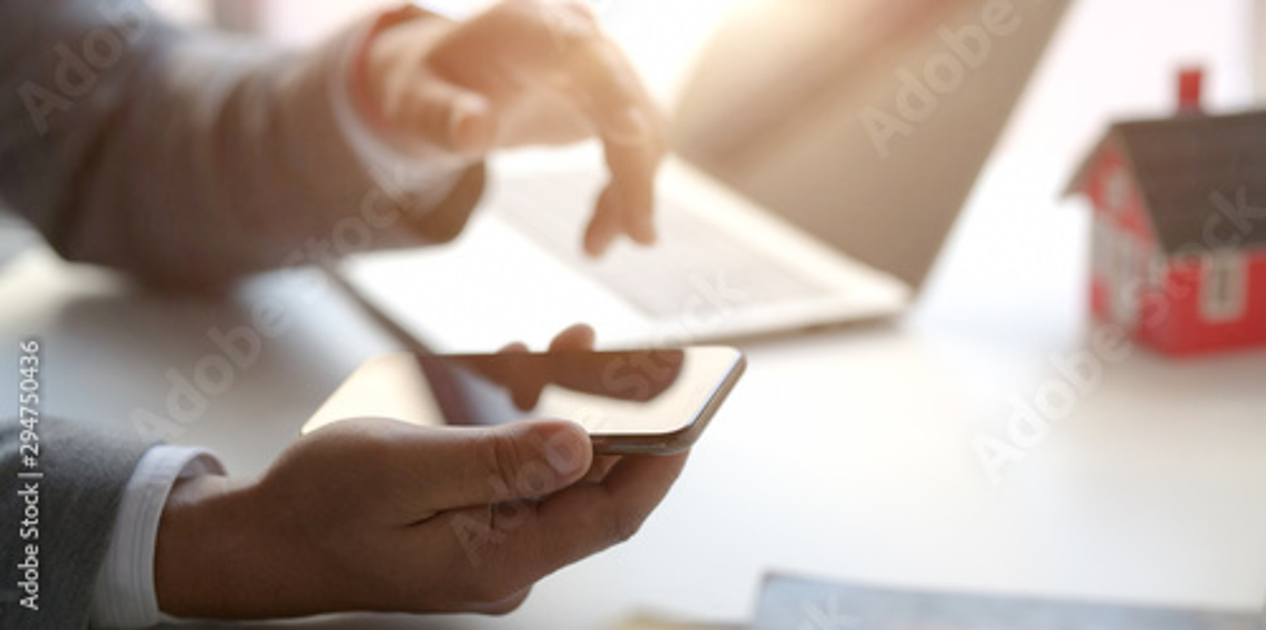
Prompt: What's farther from the viewpoint: the laptop keyboard at pixel (659,269) or the smartphone at pixel (553,393)? Answer in a sentence.
Response: Out of the laptop keyboard at pixel (659,269) and the smartphone at pixel (553,393), the one further from the camera is the laptop keyboard.

